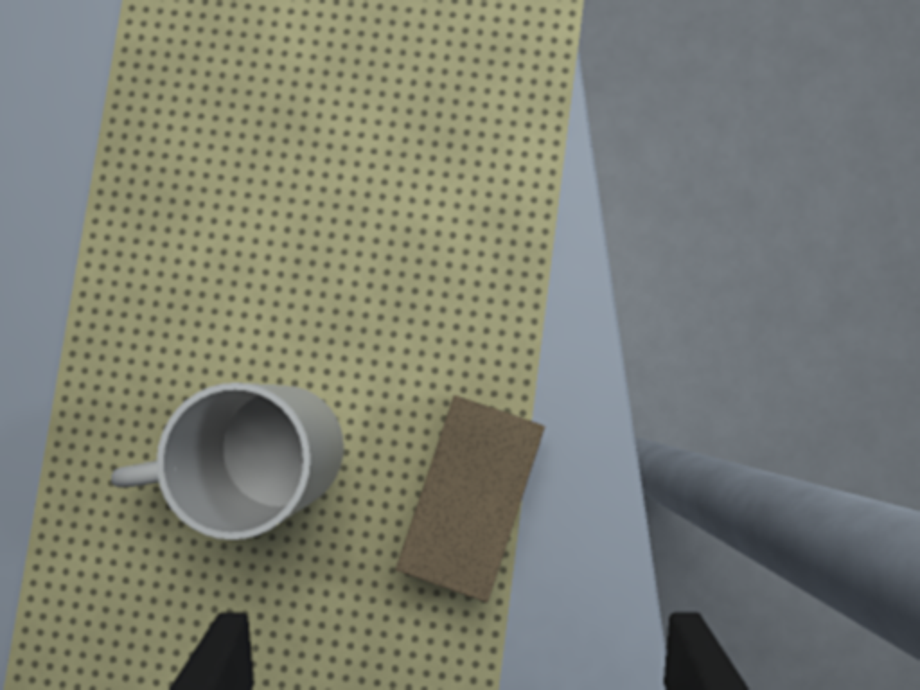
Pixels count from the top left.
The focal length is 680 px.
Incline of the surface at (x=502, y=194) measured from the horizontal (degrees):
0
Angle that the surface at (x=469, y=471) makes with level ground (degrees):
0
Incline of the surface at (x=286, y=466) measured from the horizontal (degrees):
0
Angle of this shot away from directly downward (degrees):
5
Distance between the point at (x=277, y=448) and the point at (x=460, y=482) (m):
0.110
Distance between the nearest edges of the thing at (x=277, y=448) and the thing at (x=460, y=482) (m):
0.049
